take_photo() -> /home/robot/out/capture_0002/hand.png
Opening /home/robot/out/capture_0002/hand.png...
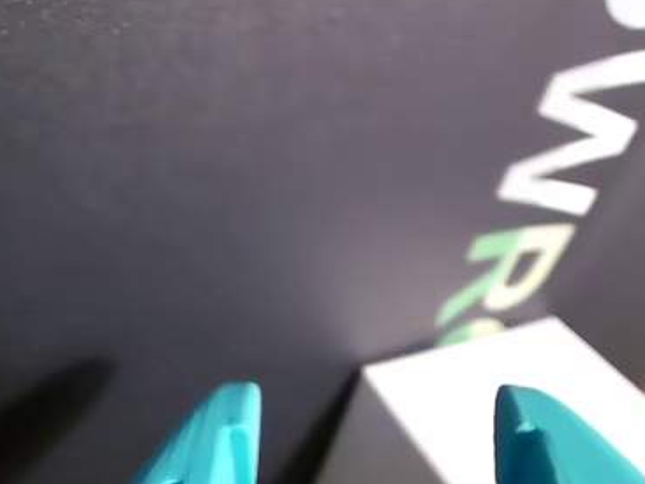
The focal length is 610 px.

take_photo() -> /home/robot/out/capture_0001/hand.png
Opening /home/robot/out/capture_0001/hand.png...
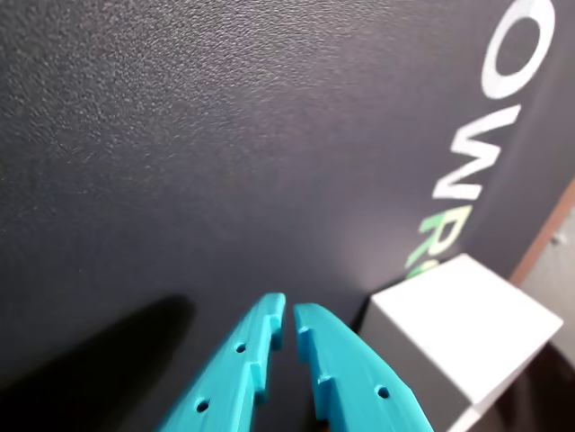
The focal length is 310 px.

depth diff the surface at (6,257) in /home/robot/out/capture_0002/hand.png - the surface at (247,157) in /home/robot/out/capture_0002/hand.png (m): -0.024
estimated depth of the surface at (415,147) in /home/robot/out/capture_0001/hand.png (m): 0.160
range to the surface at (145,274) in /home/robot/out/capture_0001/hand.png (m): 0.112
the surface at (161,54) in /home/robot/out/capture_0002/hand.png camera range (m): 0.104
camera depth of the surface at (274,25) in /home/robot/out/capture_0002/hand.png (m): 0.116
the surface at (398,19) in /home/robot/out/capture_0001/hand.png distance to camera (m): 0.115
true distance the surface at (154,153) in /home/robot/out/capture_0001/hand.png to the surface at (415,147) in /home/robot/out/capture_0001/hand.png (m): 0.131
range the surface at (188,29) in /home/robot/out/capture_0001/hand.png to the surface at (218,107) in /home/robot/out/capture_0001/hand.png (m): 0.021
